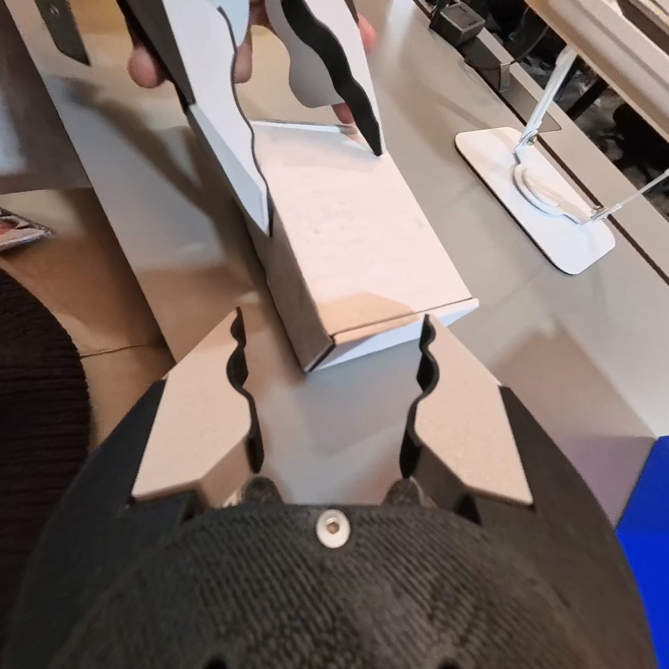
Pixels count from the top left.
What is the distance between the camera and the surface at (377, 247)? -> Close to 167 mm.
Tell which is farther away: the surface at (292, 568) or the surface at (263, 307). -> The surface at (263, 307) is the farther one.
Is the surface at (477, 274) in excess of 390 mm from the lens? -> No.
How far does the surface at (554, 324) lie from the point of view of this shot? -> I'd estimate 278 mm.
I'm trying to figure out how much farther back the surface at (509, 6) is than the surface at (198, 499). Any idea? -> Roughly 1406 mm farther from the camera.
